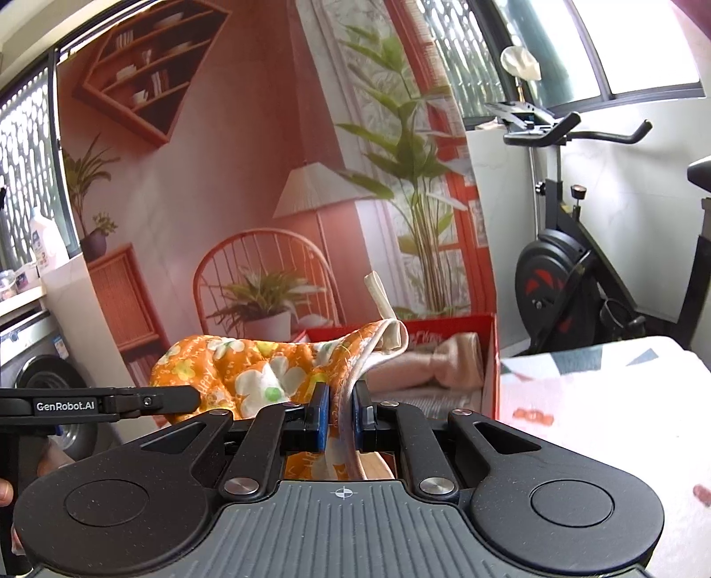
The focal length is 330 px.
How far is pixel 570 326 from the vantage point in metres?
0.96

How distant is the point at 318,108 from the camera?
2.634ft

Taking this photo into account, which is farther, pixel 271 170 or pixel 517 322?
pixel 517 322

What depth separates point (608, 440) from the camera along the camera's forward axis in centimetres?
28.2

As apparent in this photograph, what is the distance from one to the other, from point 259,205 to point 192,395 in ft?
2.49

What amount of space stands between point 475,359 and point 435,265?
1.961ft

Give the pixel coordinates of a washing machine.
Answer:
[44,373]

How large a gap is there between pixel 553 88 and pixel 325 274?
4.556 ft

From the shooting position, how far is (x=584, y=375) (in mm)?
410

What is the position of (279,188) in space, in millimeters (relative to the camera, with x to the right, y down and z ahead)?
(-166, -333, 858)

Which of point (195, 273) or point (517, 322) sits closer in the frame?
point (195, 273)

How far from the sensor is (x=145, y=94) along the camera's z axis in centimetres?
71.4

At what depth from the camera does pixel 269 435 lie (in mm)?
79

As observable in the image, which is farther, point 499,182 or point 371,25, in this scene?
point 499,182

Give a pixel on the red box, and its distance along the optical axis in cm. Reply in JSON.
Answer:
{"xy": [493, 355], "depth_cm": 34.8}

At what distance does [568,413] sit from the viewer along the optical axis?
357 mm

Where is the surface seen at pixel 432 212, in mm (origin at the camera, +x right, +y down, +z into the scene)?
(272, -288, 921)

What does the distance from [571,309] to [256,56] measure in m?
1.28

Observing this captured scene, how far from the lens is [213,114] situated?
76.9cm
